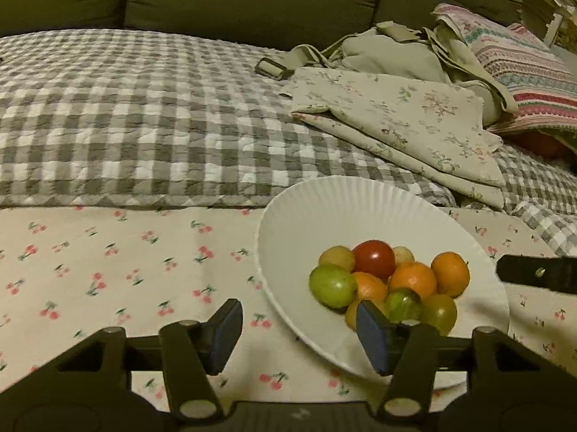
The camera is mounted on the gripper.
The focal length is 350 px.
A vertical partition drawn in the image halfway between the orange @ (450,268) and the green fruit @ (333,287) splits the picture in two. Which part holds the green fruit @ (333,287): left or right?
left
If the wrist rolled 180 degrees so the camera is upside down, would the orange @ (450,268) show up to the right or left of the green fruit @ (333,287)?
left
